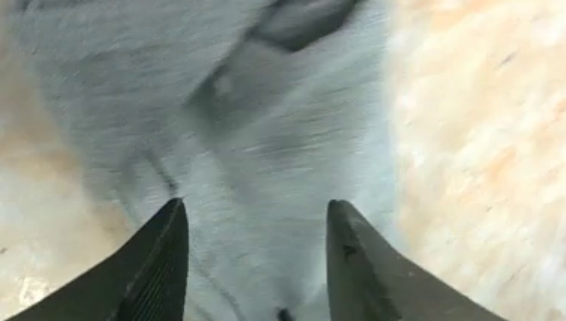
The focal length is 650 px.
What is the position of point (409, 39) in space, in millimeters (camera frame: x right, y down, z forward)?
(45, -43, 233)

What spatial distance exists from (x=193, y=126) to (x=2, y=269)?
6.8 centimetres

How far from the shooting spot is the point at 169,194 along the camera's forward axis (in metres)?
0.174

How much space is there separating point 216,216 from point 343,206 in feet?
0.184

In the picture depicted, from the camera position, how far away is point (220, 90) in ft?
0.508

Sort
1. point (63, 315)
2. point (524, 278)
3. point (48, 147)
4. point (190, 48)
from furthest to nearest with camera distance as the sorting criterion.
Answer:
1. point (524, 278)
2. point (48, 147)
3. point (190, 48)
4. point (63, 315)

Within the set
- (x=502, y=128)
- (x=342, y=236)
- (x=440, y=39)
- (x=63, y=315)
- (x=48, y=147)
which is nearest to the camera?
(x=63, y=315)

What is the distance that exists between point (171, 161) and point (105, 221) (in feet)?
0.124

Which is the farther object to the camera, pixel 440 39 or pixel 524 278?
pixel 524 278

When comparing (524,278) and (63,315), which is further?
(524,278)

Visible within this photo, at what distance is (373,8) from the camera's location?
0.148m

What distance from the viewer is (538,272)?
0.421m

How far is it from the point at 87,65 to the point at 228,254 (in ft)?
0.271

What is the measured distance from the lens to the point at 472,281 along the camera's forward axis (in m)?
0.368

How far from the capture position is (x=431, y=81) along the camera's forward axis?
25.3cm

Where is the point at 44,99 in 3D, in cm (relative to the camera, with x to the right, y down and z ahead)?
(-5.9, -1.5, 15.5)

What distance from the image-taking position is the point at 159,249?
0.110 m

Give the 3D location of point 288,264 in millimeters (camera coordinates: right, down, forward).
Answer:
(1, 35, 218)

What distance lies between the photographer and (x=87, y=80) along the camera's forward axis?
0.144 m

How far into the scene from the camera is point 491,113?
0.292 metres

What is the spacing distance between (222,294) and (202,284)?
11mm

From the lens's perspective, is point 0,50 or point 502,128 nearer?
point 0,50
